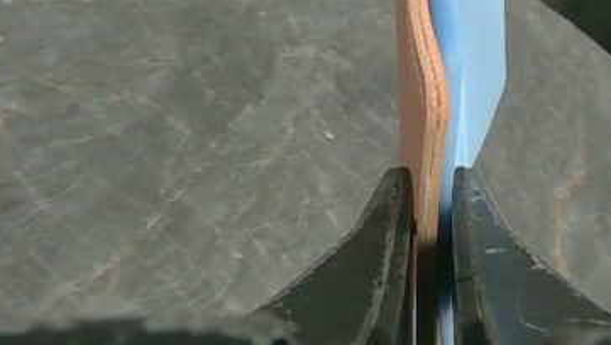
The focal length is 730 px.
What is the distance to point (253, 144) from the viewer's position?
1.194ft

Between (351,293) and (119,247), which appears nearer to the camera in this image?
(351,293)

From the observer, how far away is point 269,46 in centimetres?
39.4

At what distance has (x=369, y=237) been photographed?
10.6cm

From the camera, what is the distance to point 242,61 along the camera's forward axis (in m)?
0.379

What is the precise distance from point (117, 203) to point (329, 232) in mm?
106

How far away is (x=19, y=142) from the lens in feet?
0.978

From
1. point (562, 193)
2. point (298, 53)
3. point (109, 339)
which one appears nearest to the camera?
point (109, 339)

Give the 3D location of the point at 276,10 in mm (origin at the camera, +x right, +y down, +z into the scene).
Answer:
(-15, -90, 408)

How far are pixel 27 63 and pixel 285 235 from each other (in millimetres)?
132

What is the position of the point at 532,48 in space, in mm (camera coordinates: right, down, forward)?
(185, -101, 572)

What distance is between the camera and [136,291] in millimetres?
304

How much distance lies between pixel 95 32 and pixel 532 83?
343 mm

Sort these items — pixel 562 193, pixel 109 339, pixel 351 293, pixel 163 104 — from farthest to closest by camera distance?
pixel 562 193 → pixel 163 104 → pixel 351 293 → pixel 109 339

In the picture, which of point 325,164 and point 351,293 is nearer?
point 351,293

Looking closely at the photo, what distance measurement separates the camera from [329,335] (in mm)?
73

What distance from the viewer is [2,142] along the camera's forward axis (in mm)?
294

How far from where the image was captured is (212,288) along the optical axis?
0.323 meters

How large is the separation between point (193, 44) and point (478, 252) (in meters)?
0.288

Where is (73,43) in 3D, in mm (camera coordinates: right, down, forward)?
(-96, -56, 327)

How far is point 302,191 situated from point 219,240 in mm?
55

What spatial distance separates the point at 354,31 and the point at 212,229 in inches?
6.69
